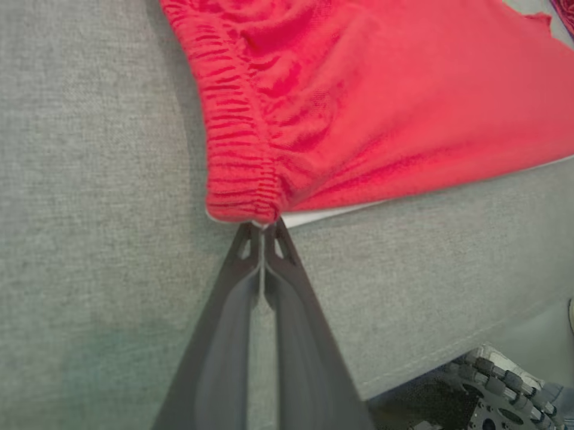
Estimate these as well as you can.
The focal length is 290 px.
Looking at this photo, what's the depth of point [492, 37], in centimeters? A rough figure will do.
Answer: 21 cm
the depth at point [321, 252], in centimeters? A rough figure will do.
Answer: 13 cm
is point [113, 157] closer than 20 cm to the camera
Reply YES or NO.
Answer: YES
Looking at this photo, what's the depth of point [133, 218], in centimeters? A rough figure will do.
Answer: 10 cm
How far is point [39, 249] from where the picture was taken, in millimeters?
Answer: 85 mm
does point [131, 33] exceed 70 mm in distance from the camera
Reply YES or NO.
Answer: YES
